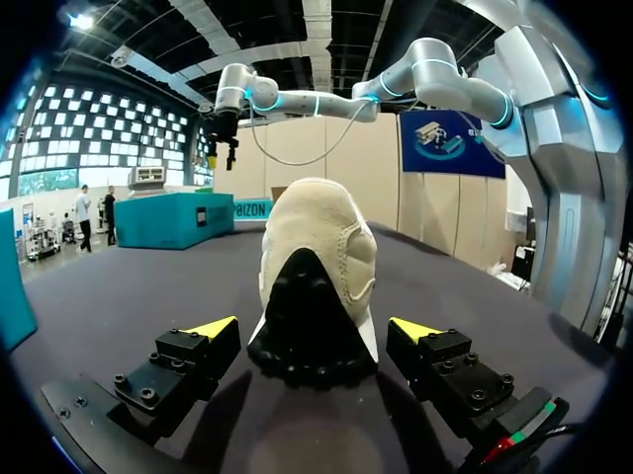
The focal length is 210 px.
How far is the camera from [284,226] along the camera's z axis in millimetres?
108

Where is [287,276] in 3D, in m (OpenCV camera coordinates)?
(-0.013, 0.017, 0.099)

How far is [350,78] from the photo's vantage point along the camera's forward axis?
181.40 inches

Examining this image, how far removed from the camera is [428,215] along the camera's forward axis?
2.10 meters

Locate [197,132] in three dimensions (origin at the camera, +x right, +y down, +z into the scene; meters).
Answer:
(-4.214, -3.900, 5.896)

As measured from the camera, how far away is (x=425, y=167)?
5.446ft

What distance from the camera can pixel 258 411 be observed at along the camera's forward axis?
8.6 centimetres

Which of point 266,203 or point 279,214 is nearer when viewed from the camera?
point 279,214

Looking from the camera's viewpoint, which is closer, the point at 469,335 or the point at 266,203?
the point at 469,335

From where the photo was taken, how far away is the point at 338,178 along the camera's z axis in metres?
2.22

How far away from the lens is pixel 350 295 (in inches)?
4.32

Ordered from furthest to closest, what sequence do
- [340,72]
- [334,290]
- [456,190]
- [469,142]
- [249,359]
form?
[340,72] > [456,190] > [469,142] > [249,359] > [334,290]

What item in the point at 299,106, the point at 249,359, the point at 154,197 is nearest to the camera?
the point at 249,359

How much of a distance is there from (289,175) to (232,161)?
1838mm

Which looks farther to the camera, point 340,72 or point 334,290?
point 340,72

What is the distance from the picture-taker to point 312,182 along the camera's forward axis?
10.9cm

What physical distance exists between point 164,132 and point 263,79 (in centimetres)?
695.3

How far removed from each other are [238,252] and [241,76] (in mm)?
560

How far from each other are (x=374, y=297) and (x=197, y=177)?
737.8 centimetres

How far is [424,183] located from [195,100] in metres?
6.81

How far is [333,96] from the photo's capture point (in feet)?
2.11

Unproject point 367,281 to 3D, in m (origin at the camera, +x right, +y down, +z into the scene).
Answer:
(0.032, 0.024, 0.122)

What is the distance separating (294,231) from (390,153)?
2.28 m
